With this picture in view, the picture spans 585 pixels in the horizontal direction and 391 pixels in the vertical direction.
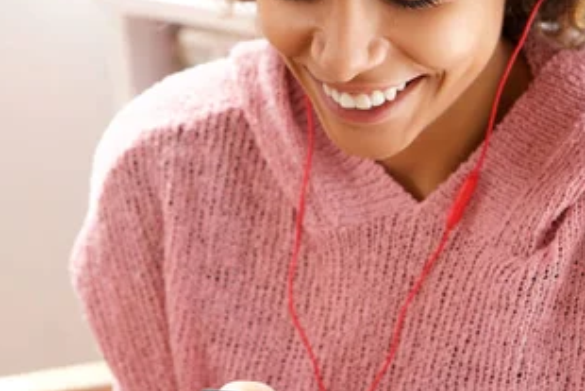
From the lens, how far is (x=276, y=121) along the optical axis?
114 cm

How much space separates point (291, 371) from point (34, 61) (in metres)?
0.64

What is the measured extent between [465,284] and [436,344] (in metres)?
0.06

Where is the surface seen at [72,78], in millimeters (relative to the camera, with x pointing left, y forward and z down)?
(279, 1665, -149)

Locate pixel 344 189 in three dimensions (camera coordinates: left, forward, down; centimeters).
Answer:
(-5, 113, 0)

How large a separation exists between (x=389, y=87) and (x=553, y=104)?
17 centimetres

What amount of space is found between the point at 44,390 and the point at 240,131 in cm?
37

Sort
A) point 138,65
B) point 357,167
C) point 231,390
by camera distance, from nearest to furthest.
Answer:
point 231,390, point 357,167, point 138,65

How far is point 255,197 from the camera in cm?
118

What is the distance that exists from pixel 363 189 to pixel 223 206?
0.14 meters

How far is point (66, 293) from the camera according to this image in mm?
1790

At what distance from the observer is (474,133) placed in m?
1.11

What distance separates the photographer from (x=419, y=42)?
3.04 ft

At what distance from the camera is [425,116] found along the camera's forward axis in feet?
3.30

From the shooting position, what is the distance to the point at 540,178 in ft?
3.44

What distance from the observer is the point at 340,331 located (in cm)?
115

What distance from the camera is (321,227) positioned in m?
1.14

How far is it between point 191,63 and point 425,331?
22.3 inches

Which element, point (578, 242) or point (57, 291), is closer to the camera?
point (578, 242)

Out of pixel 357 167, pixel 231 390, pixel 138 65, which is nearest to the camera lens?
pixel 231 390

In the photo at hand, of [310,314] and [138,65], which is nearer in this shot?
[310,314]

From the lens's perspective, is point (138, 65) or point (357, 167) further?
point (138, 65)

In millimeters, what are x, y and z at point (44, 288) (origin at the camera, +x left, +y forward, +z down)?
(333, 1774, 124)
